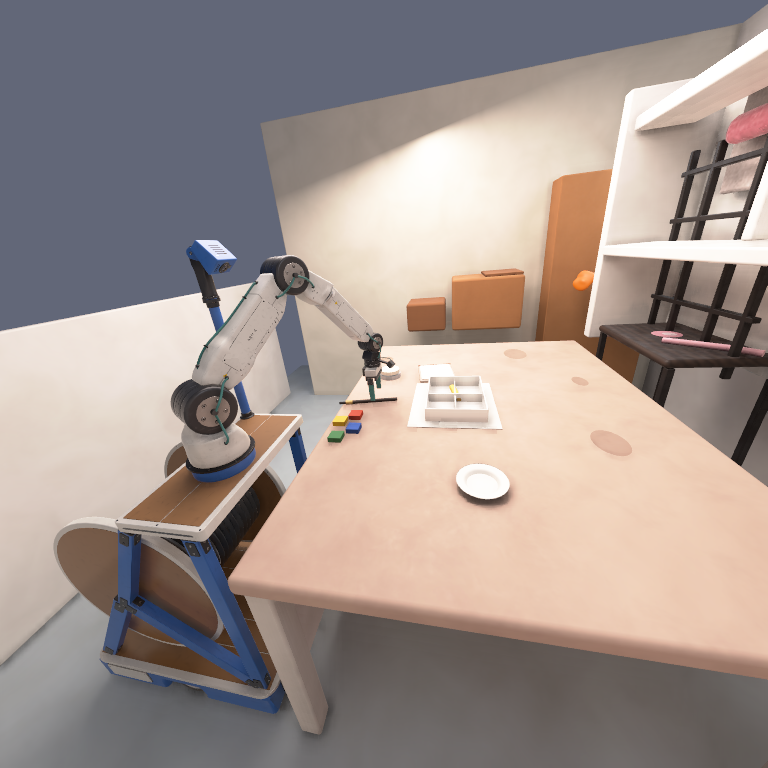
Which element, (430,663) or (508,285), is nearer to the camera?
(430,663)

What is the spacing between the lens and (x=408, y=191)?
7.713 ft

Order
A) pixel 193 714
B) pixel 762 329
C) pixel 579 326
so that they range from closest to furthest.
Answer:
pixel 193 714 < pixel 762 329 < pixel 579 326

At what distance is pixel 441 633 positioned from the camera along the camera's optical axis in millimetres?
1163

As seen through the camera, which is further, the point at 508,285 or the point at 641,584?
the point at 508,285

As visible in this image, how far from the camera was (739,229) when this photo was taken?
1.185 meters

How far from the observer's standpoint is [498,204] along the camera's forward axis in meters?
2.275

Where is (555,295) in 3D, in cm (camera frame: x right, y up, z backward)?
(127.7, 65.9, -226.4)

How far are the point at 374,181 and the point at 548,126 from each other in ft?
4.046

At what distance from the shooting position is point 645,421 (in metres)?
1.043

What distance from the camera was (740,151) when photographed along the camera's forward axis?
1.270 m

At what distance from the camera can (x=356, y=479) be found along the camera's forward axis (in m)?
0.907

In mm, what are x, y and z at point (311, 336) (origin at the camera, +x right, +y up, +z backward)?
(-718, 470, -3009)

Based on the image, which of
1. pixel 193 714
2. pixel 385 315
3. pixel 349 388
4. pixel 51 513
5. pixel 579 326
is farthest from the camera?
pixel 349 388

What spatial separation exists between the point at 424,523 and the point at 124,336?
186.4cm

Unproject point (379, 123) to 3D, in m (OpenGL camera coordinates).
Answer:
(-0.033, 1.895, -2.212)

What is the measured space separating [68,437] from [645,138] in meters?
3.111

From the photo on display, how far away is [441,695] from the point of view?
100.2 cm

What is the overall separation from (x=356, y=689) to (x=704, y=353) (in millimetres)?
1872

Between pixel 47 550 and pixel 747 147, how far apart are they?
134.27 inches

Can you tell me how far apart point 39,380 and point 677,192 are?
3.147 metres

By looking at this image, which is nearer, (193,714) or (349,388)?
(193,714)

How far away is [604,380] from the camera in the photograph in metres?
1.355
